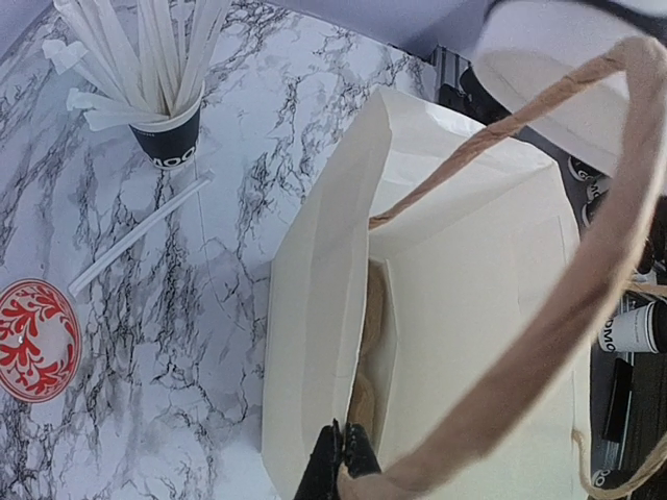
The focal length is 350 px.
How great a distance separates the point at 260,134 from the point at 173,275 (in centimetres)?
20.1

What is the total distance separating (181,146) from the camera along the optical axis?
1.064ft

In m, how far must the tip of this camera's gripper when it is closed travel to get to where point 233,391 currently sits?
0.27

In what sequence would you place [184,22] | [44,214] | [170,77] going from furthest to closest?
1. [184,22]
2. [44,214]
3. [170,77]

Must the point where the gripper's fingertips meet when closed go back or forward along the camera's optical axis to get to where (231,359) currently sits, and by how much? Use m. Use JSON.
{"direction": "forward", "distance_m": 0.245}

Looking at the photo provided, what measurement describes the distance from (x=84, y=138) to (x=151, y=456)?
0.38 metres

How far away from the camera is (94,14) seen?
0.17 metres

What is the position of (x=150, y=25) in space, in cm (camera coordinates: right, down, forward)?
(-16.8, -20.6, 23.5)

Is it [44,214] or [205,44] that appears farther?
[44,214]

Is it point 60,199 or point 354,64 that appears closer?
point 60,199

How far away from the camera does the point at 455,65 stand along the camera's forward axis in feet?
1.90

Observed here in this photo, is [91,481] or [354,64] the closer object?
[91,481]

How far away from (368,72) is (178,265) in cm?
39.6

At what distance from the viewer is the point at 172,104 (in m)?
0.30

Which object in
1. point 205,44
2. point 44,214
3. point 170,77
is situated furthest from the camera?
point 44,214

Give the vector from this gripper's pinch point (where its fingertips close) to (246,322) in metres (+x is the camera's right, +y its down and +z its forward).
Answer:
(-0.098, 0.015, 0.260)

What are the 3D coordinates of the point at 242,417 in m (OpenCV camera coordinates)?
(-0.100, 0.163, 0.325)

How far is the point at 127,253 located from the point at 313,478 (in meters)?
0.35

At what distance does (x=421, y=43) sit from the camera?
0.59m

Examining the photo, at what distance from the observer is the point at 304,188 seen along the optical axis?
1.354ft

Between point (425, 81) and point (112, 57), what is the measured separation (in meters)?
0.48

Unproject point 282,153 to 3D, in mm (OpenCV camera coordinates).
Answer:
(-70, -127, 416)

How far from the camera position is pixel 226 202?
379mm

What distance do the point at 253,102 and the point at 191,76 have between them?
0.510ft

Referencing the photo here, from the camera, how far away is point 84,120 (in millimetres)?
348

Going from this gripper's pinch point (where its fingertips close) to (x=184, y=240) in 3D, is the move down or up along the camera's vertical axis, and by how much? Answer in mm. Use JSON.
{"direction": "up", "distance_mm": 71}

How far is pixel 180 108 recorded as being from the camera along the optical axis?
298 millimetres
